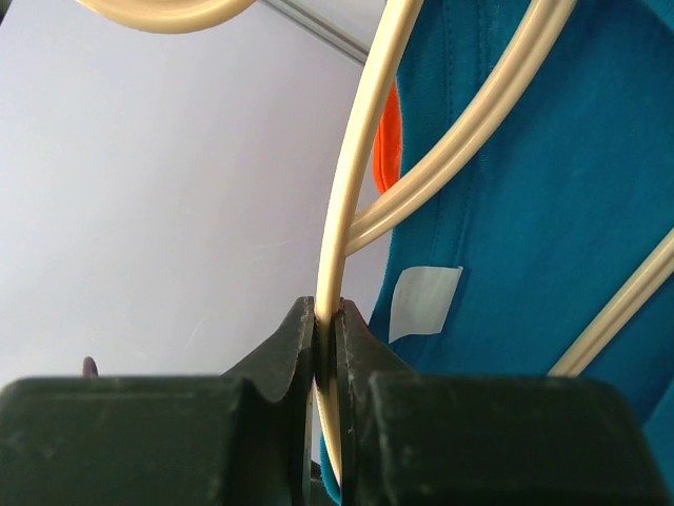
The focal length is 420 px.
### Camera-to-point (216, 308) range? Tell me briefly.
Point (216, 308) has a depth from the camera of 84.4 centimeters.

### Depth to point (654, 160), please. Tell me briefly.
Point (654, 160) sits 14.5 centimeters from the camera.

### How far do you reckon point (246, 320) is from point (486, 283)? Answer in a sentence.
The vector from point (246, 320) to point (486, 283) has a length of 75.1 centimeters.

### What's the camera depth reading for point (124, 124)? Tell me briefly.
The scene depth at point (124, 124) is 76.5 centimeters.

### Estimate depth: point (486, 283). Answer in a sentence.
Seen from the camera, point (486, 283) lies at a depth of 16.2 centimeters.

